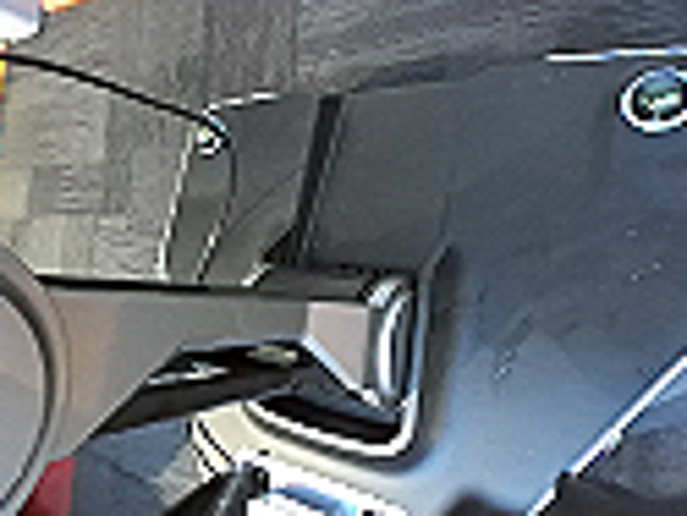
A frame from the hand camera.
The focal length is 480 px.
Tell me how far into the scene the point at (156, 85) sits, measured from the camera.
117.3 cm

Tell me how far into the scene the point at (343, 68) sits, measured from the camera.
91.5 cm

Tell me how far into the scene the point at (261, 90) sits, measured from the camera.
101.0 cm

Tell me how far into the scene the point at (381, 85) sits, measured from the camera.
87.2 cm

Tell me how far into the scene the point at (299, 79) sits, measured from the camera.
96.2 cm

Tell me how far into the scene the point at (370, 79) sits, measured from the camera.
88.3 cm

